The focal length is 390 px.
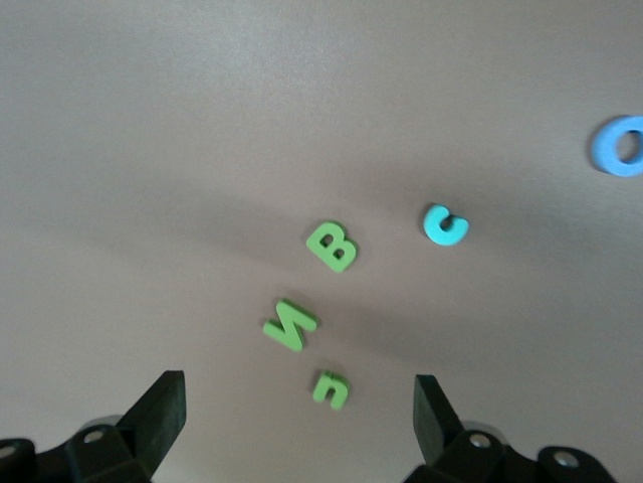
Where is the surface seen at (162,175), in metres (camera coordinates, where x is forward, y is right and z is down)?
(0.263, -0.110, -0.048)

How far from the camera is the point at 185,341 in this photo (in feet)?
0.992

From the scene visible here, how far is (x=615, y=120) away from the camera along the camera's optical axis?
218 millimetres

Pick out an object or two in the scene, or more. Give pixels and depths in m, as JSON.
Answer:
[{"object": "small green letter", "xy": [331, 386], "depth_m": 0.289}]

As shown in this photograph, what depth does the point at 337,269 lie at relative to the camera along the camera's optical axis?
0.259m

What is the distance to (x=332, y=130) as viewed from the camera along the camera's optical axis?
240mm

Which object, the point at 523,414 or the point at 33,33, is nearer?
the point at 33,33

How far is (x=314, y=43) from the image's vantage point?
0.226 meters

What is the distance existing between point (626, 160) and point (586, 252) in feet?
0.189

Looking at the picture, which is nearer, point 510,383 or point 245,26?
point 245,26

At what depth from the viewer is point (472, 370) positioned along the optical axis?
27.8 centimetres

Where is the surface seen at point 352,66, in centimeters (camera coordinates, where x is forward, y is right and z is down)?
(22.8, 1.6, -10.5)

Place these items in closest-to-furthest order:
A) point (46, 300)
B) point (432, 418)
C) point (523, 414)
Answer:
point (432, 418) → point (523, 414) → point (46, 300)

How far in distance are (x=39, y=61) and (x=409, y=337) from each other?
30.7 centimetres

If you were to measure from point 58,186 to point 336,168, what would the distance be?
0.654 feet

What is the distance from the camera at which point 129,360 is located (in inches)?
12.43

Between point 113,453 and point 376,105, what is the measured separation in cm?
20.9

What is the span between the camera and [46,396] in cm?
34.0
